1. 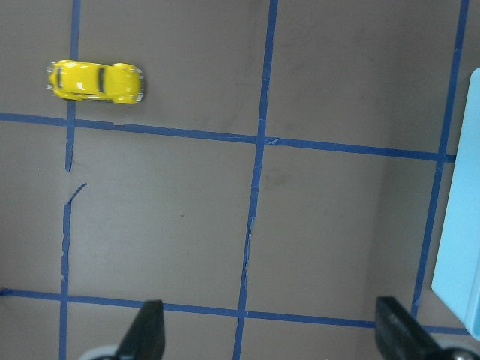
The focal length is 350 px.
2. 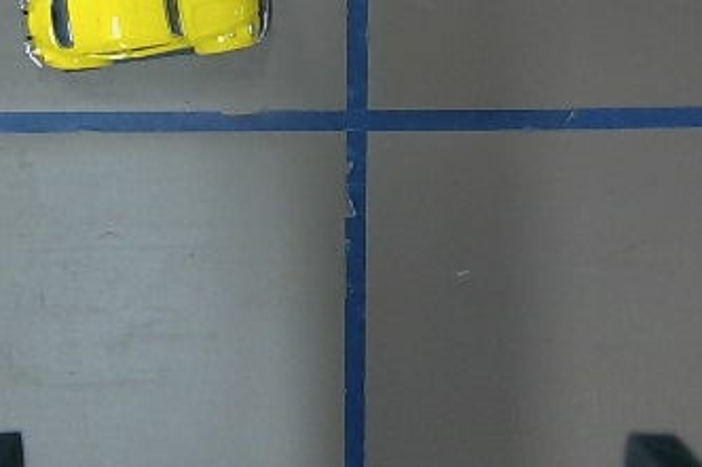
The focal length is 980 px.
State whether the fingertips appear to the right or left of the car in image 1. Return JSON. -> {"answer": "right"}
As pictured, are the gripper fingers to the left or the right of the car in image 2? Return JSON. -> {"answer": "right"}
